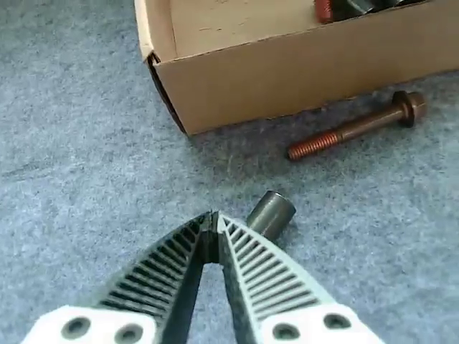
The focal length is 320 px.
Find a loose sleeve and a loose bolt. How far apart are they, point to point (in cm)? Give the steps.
Loose sleeve: at (272, 213), depth ≈ 15.3 cm
Loose bolt: at (355, 129), depth ≈ 17.2 cm
Difference in the image plane ≈ 6.3 cm
Depth difference = 17.2 - 15.3 = 1.9 cm
Total distance = √(difference in the image plane² + depth difference²) = √(6.3² + 1.9²) = 6.6 cm
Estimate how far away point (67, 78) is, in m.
0.234
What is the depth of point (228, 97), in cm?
16.5
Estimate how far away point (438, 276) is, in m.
0.144
